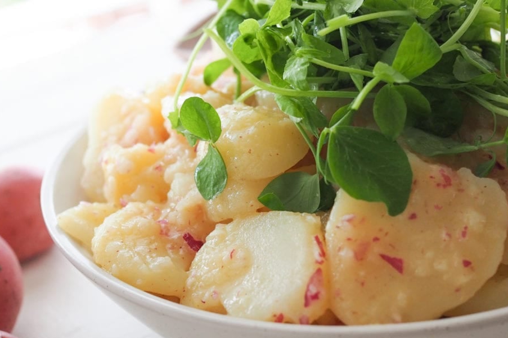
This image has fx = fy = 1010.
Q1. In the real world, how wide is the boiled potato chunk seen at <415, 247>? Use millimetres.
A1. About 43 millimetres.

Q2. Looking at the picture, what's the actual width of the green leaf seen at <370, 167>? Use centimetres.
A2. 1.8 centimetres, roughly.

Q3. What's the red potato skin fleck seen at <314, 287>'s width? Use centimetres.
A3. 0.4 centimetres or so.

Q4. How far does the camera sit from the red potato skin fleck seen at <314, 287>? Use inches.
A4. Approximately 10.6 inches.

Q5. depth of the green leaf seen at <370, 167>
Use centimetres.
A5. Roughly 27.1 centimetres from the viewpoint.

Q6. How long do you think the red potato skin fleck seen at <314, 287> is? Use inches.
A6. 0.4 inches.

